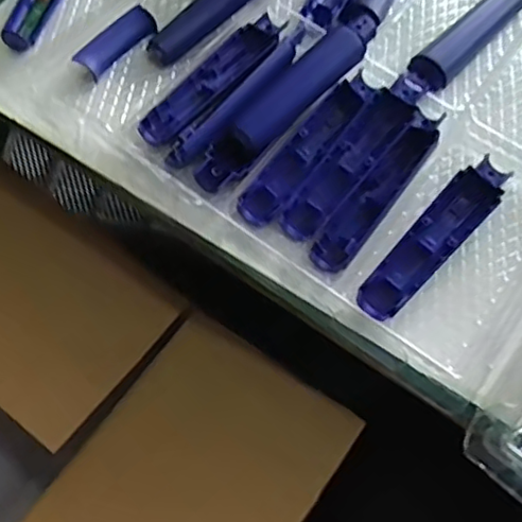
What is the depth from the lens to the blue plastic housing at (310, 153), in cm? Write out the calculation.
Opposite edges: (362, 81), (245, 223)
True size parallel to the image plane ≈ 14.6 cm
Size in the image = √((362 - 245)² + (223 - 81)²) = 184 px
Focal length ≈ 680 px
Distance = focal length · true size / size in the image = 680 · 14.6 / 184 = 54.0 cm
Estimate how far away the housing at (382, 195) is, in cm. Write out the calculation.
Opposite edges: (431, 119), (319, 269)
True size parallel to the image plane ≈ 14.3 cm
Size in the image = √((431 - 319)² + (269 - 119)²) = 187 px
Distance = focal length · true size / size in the image = 680 · 14.3 / 187 = 52.0 cm
